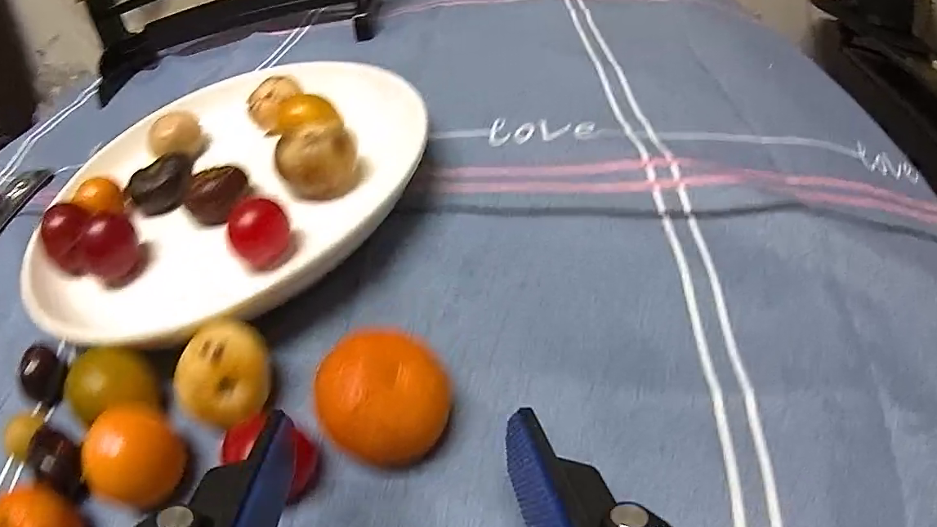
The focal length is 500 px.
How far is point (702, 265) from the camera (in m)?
0.191
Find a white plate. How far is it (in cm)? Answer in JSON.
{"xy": [194, 279], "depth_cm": 23.9}
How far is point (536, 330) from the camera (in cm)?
18.8
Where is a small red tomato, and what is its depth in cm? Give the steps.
Location: (256, 223)
Edge pixels: (237, 253), (282, 208)
Span in pixels = √((282 − 237)² + (253 − 208)²) = 64 px
Physical span ≈ 2.8 cm
Distance = focal length × physical span / span in pixels = 500 × 2.8 / 64 = 21.9 cm
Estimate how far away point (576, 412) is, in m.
0.163
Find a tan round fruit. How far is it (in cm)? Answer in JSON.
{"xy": [220, 378], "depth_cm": 16.6}
